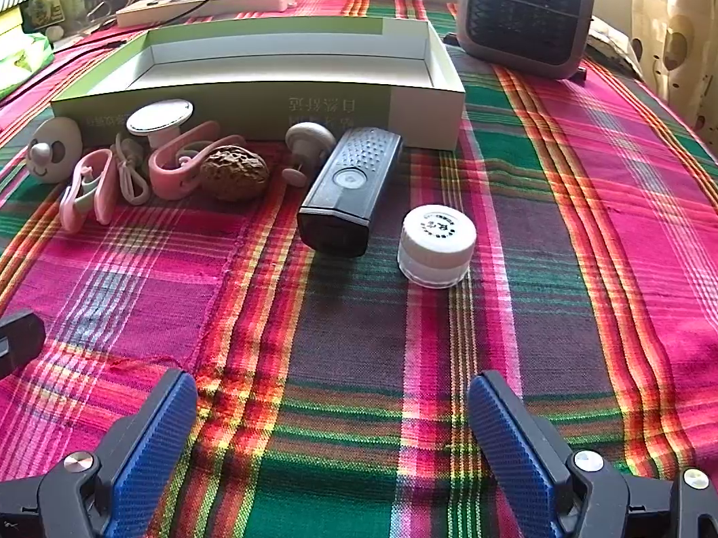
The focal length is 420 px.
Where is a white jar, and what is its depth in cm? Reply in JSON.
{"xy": [438, 247], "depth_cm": 13.9}
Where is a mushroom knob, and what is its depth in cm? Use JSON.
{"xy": [309, 138], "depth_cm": 18.3}
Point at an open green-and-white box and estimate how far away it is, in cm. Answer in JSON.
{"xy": [265, 101], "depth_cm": 19.8}
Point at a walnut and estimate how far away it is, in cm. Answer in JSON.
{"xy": [234, 172], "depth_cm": 16.8}
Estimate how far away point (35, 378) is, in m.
0.12
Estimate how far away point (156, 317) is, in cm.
14.3
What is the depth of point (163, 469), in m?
0.08
